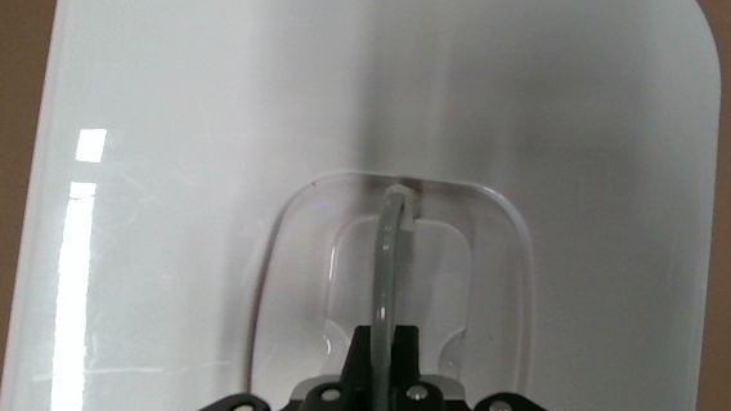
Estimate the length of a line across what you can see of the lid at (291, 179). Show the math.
Physical span ≈ 25.0 cm
Edges: (34, 157), (711, 216)
Span in the image = √((711 − 34)² + (216 − 157)²) = 680 px
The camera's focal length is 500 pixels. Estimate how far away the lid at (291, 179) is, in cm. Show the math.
Depth = focal length × physical span ÷ span in the image = 500 × 25.0 ÷ 680 = 18.4 cm
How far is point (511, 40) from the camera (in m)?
0.195
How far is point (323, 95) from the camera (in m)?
0.186
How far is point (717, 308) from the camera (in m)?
0.352
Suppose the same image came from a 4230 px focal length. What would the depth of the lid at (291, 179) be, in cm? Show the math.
Depth = focal length × physical span ÷ span in the image = 4230 × 25.0 ÷ 680 = 155.5 cm
